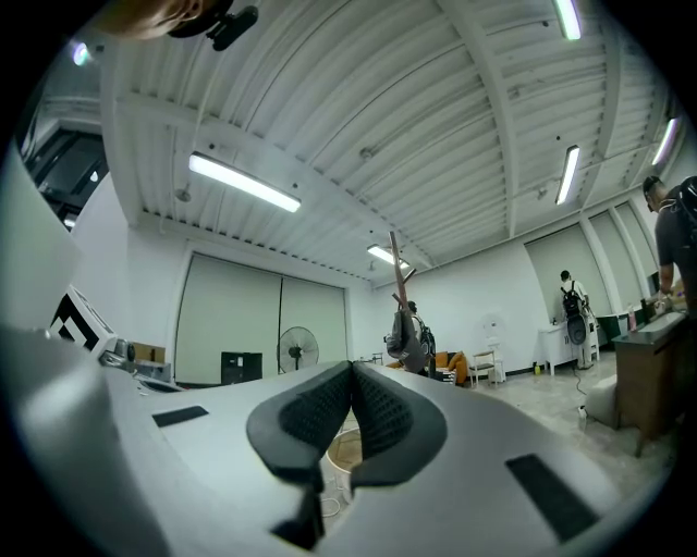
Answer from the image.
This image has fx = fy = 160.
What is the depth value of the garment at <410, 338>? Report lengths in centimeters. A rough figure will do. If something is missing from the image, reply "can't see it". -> approximately 69 cm
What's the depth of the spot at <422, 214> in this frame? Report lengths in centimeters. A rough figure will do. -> approximately 292 cm
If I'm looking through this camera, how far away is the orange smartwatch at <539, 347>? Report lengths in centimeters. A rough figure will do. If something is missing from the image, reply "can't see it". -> can't see it
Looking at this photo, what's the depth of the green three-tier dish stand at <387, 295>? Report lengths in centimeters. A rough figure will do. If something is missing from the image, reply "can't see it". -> can't see it
